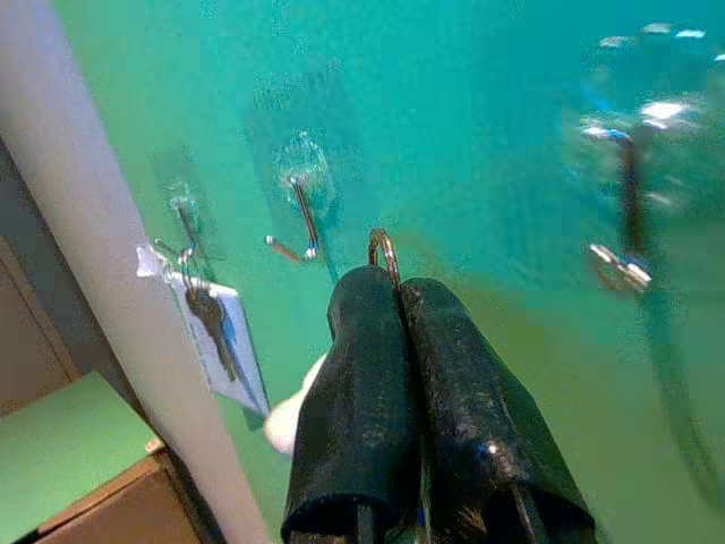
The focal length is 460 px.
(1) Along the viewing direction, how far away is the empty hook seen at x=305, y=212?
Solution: 15.0 centimeters
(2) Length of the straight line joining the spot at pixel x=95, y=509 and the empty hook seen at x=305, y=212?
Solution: 73.3 centimeters
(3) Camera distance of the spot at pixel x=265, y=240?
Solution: 17.4 centimeters
